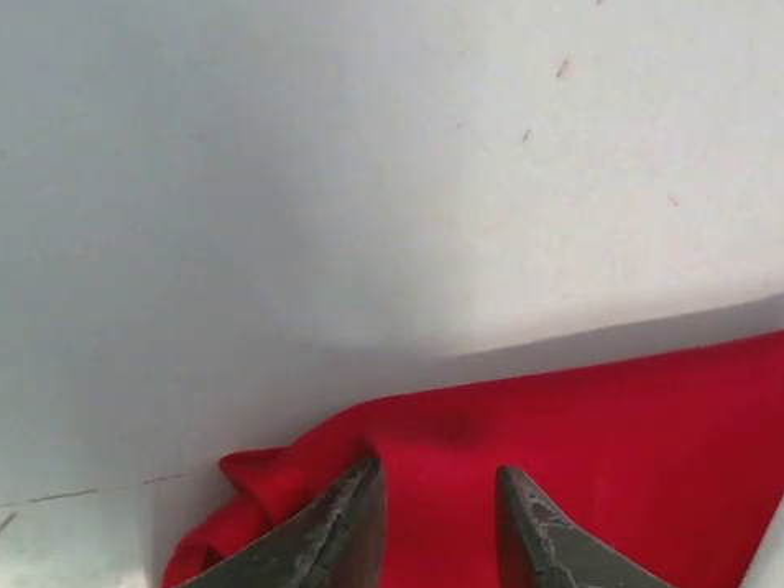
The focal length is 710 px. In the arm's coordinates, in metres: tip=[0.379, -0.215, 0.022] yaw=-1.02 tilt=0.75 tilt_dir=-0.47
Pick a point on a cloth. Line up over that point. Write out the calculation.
Cloth: at (659, 441)
Spot straight below the gripper: (407, 464)
Gap right in the image ≈ 0.088 m
Gap up in the image ≈ -0.027 m, after correcting for the viewing angle (in raw pixels, the point is above the landing spot)
Image right, in the arm's axes = (cos(yaw), sin(yaw)) = (cos(-1.02), sin(-1.02)) = (0.523, -0.852)
Image up, in the arm's axes = (-sin(yaw), cos(yaw)) = (0.852, 0.523)
Move = gap right * image right + gap up * image up = 0.088 * (0.523, -0.852) + (-0.027) * (0.852, 0.523) = (0.023, -0.089) m
Goal = tip + move = (0.379, -0.215) + (0.023, -0.089) = (0.402, -0.304) m
Distance to move = sqrt(0.023^2 + (-0.089)^2) = 0.092 m
Already lined up (within 0.02 m)? 0.092 >= 0.02, so no
